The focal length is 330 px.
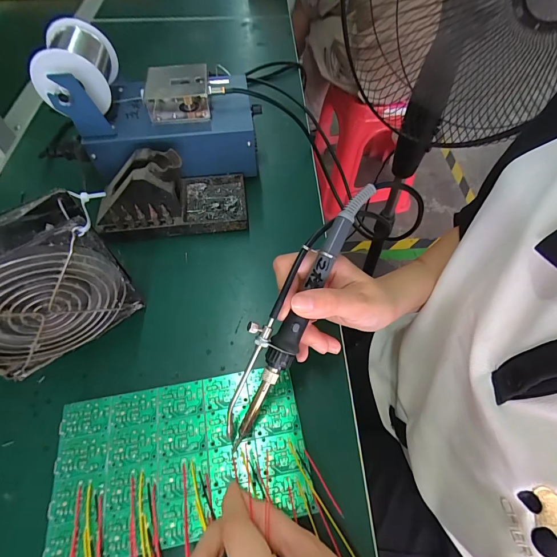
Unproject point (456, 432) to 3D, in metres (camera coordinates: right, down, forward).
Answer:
(0.142, 0.123, 0.262)

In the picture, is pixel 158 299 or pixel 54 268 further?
pixel 158 299

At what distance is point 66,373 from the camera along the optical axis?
0.281 meters

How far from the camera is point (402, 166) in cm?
67.6

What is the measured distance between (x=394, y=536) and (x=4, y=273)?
39.5 cm

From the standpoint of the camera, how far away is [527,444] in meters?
0.193

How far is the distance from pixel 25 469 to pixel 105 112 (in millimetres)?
335

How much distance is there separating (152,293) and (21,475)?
0.542 ft

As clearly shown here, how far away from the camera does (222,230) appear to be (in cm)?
36.1

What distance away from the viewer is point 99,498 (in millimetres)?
222

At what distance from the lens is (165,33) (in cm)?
65.9

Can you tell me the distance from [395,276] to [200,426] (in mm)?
215

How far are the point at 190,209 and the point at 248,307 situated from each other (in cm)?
14.4

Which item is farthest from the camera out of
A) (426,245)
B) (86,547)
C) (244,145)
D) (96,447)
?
(426,245)

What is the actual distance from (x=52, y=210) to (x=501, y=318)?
0.317 m

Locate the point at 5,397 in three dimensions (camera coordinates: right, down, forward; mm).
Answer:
(-223, 97, 268)

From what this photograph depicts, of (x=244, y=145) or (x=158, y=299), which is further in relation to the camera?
(x=244, y=145)

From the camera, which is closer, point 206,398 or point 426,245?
point 206,398

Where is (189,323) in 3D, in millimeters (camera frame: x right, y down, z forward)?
(-83, 42, 306)

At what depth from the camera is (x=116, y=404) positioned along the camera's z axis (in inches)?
9.97

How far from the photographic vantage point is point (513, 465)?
197mm

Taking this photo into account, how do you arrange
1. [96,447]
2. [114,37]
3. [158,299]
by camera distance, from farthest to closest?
[114,37], [158,299], [96,447]

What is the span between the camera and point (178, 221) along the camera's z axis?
0.349 metres
